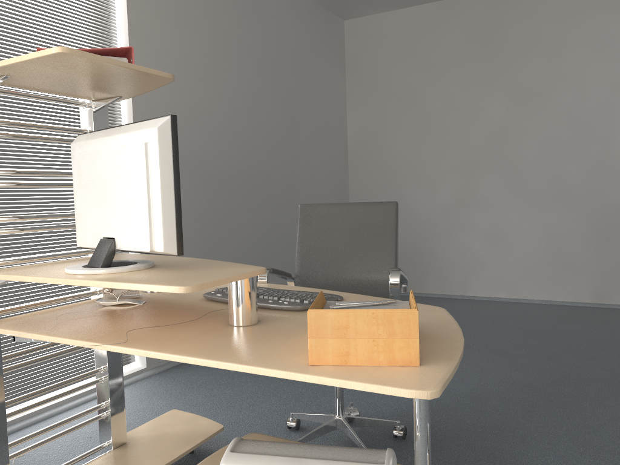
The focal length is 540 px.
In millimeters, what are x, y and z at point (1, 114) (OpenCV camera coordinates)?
(-1502, -576, 2615)

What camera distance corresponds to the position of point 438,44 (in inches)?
212

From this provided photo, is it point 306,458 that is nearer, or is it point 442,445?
point 306,458

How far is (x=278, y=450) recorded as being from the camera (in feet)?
4.52

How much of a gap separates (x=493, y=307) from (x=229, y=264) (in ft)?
13.0

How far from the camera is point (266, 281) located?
221cm

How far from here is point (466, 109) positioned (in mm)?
5314

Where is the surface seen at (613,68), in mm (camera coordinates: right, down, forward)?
(2650, -1429, 4686)

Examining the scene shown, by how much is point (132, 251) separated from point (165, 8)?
248 cm

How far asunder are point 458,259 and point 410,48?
87.4 inches

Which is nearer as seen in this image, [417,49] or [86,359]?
[86,359]

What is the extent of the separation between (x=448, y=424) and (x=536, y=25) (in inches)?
158

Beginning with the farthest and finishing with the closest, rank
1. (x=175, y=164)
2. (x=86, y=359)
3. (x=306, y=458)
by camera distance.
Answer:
(x=86, y=359) > (x=175, y=164) > (x=306, y=458)

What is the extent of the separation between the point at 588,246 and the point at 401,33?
280cm

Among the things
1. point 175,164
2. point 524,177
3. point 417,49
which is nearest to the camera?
point 175,164

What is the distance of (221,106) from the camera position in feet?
13.1

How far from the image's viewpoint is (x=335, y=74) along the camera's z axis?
5676mm

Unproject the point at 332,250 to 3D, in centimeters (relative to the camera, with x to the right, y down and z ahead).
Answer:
(11, 9, 252)

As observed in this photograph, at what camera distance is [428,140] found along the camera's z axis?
18.1 ft

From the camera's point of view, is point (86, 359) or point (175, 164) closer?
point (175, 164)

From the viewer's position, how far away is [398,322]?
108cm

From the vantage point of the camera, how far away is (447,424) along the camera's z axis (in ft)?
8.23

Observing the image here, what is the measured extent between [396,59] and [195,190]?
2946 millimetres
